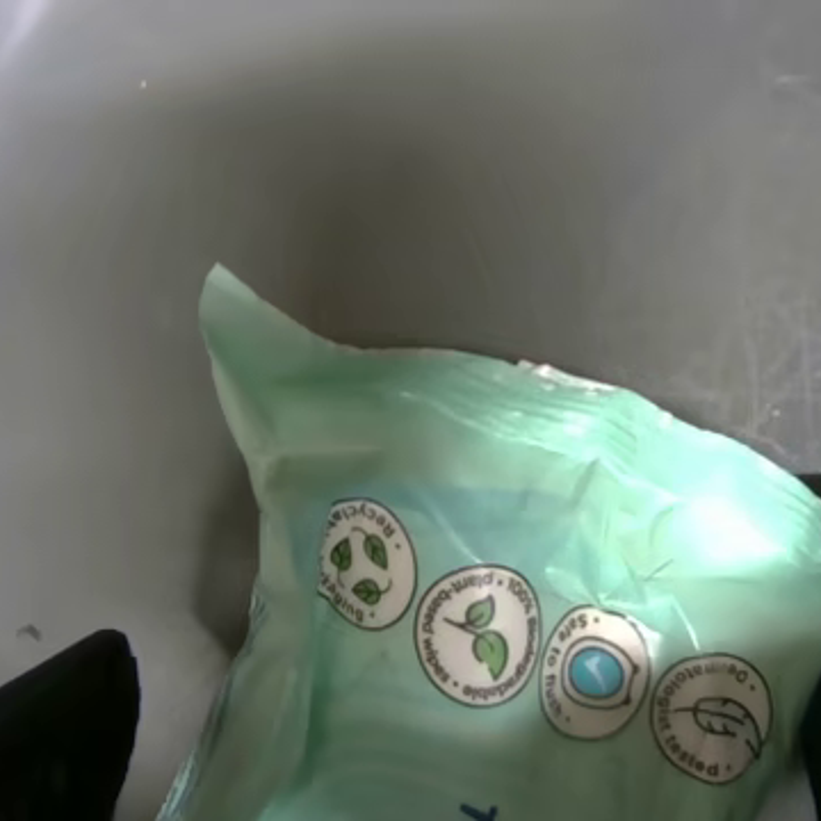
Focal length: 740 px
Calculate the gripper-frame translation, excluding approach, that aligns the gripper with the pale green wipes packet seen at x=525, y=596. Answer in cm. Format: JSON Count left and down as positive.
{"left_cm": -0.8, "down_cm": -1.5}
